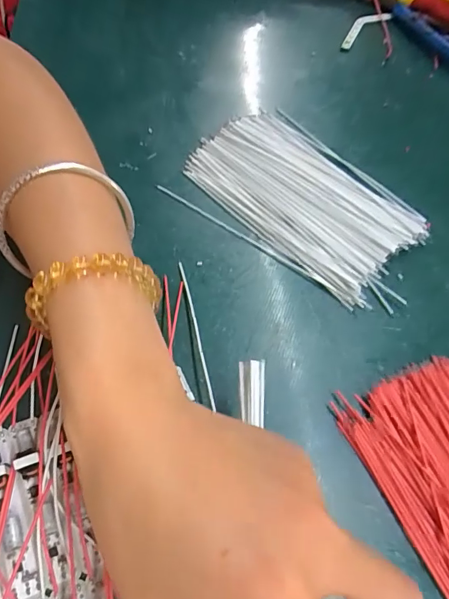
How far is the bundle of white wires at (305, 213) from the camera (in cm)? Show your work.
Endpoints: (192, 152), (403, 302)
True span ≈ 16.5 cm
Span in the image = √((403 - 192)² + (302 - 152)²) = 259 px
Focal length ≈ 440 px
Distance = focal length × true span / span in the image = 440 × 16.5 / 259 = 28.0 cm
